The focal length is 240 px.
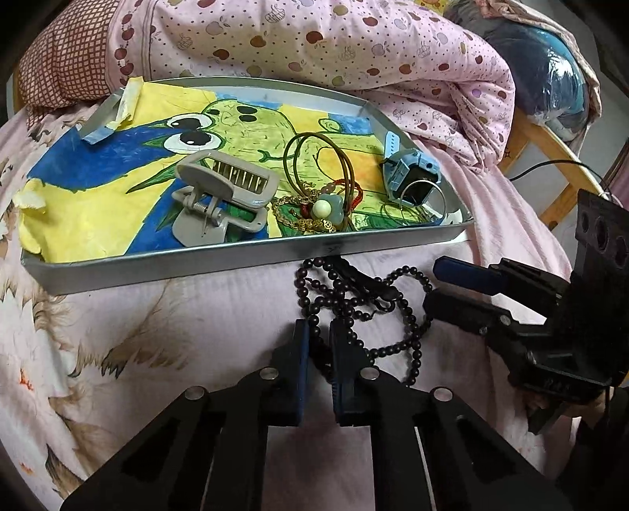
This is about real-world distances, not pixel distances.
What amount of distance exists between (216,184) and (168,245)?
1.92 inches

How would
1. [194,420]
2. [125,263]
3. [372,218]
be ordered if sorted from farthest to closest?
[372,218] → [125,263] → [194,420]

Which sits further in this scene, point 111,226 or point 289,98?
point 289,98

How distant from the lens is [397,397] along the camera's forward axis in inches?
2.59

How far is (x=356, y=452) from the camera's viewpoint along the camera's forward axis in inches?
3.59

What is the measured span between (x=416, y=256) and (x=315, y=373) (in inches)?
4.87

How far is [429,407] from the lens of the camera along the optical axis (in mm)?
61

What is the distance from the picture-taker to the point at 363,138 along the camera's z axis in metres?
0.28

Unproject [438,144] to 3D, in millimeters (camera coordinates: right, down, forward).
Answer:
(221, -218, 357)

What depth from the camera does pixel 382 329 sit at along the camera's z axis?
13.7 centimetres

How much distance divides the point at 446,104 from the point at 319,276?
446 millimetres

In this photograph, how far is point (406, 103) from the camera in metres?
0.33

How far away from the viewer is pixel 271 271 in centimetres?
13.5

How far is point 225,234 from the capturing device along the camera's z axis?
0.12 meters

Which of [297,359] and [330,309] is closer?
[297,359]

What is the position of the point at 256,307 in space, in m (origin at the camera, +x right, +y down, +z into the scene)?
(-0.030, 0.022, 0.120)

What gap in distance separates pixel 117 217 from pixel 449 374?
0.24 meters
